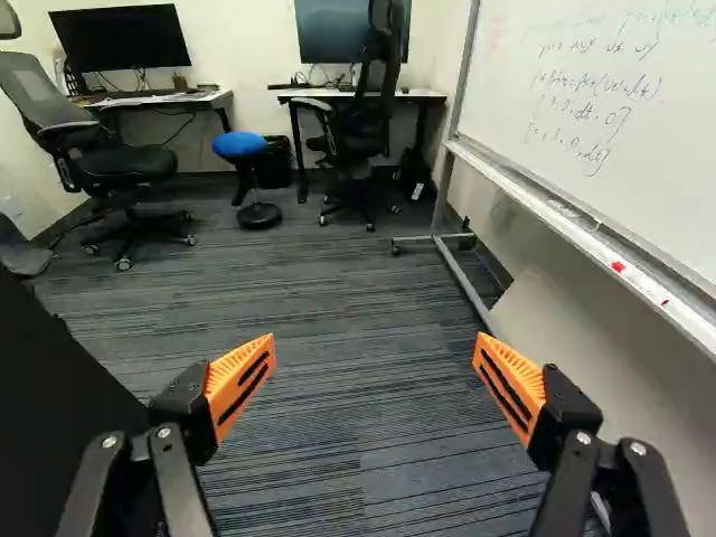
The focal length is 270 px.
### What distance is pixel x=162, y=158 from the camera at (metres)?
That's 1.516 meters.

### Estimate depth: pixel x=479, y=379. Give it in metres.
The camera is 1.066 meters from pixel x=479, y=379.

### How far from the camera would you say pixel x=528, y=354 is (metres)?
Close to 1.063 meters.

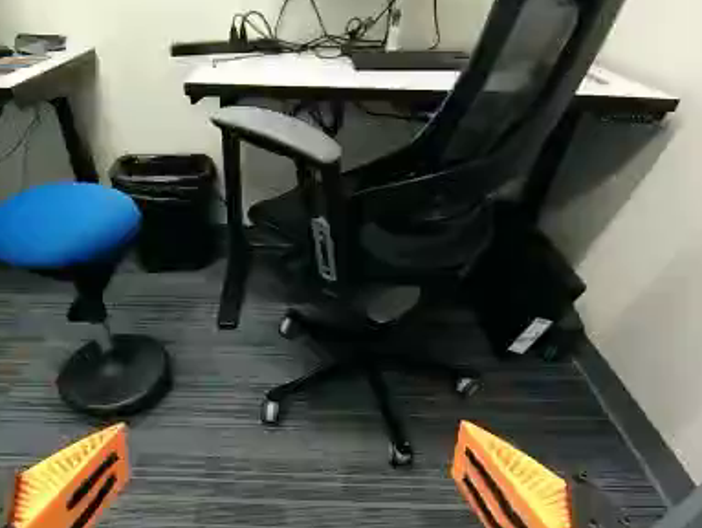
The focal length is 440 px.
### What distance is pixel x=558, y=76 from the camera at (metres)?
That's 0.744 meters.

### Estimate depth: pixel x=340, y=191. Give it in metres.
The camera is 0.781 meters from pixel x=340, y=191.

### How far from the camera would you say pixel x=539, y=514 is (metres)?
Close to 0.123 meters.

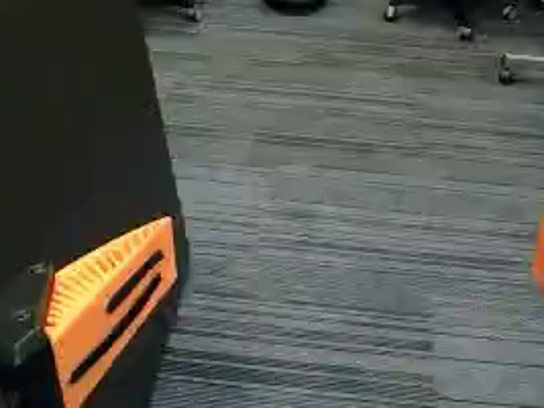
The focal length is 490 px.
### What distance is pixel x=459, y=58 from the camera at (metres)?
That's 1.886 meters.

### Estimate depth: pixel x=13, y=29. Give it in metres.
The camera is 0.457 meters from pixel x=13, y=29.

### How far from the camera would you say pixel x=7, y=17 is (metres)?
Close to 0.447 meters.

